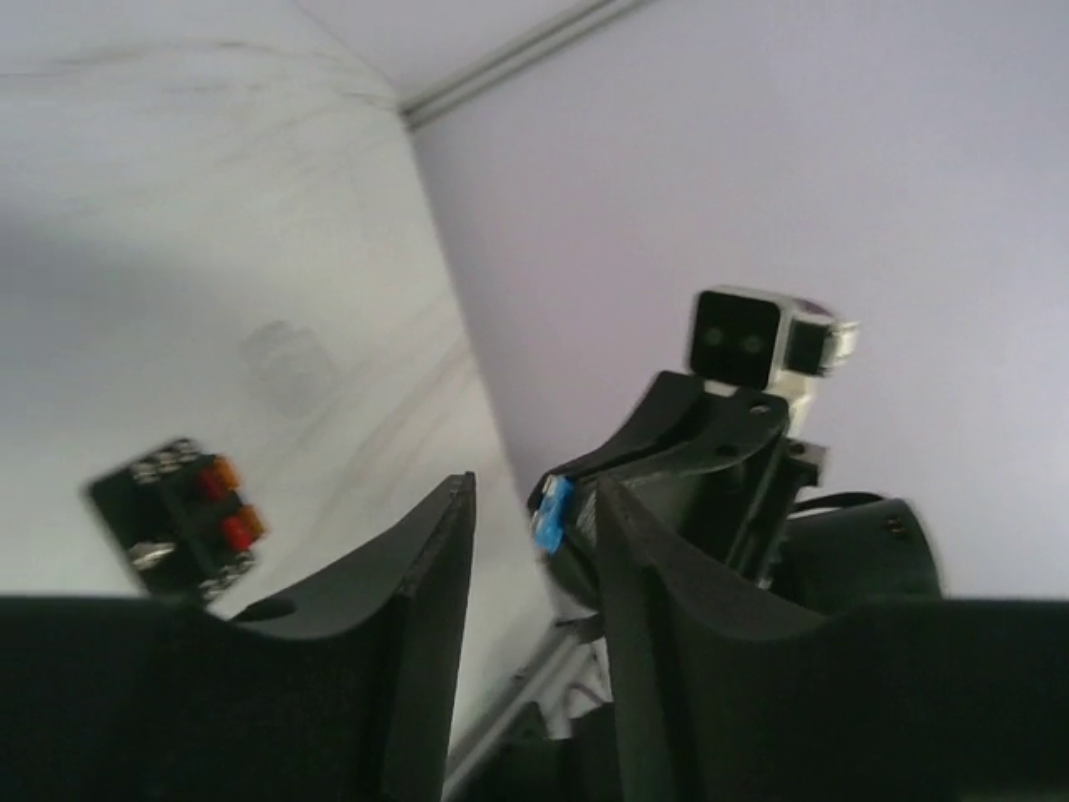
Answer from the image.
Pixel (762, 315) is 31.4 cm above the tabletop.
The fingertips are 24.5 cm off the tabletop.
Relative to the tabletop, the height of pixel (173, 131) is 0.0 cm.
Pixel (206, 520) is 2.0 cm above the tabletop.
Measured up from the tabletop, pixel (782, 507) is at 29.6 cm.
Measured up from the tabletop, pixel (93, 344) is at 0.0 cm.
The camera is 30.4 cm above the tabletop.
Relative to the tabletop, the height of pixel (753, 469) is 29.1 cm.
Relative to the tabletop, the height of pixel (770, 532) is 28.9 cm.
